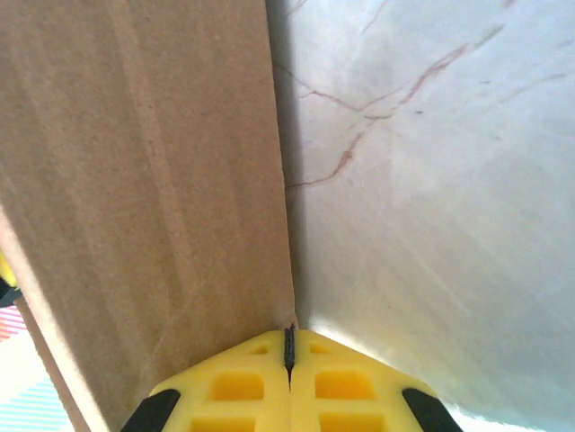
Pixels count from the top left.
Query: distance from pixel (140, 333) to the table at (431, 180) in cm? A rough figure will do. Answer in a sentence.
Result: That's roughly 6 cm.
Query: distance from pixel (251, 397) to pixel (325, 175) in cm? A rough figure will do. Answer in a sentence.
Result: That's roughly 5 cm.
Query: distance from pixel (51, 147) to pixel (271, 322) in cm? A rough figure will do. Answer in a sentence.
Result: That's roughly 6 cm.
Query: distance from pixel (257, 263) to pixel (301, 283) in cm? A rough figure will do. Answer in a sentence.
Result: That's roughly 3 cm.
Query: How much distance separates the camera from the table at (431, 180) in cm? A rough figure will do. Answer in a sentence.
Result: The depth is 6 cm.
Query: What's farther from the viewpoint: pixel (301, 283) or pixel (140, 333)? Answer in a sentence.
Result: Pixel (301, 283) is deeper.
Query: I'm trying to figure out if pixel (51, 147) or pixel (325, 175) is closer to the camera. Which? Answer in a sentence.
Result: I'd say pixel (51, 147).
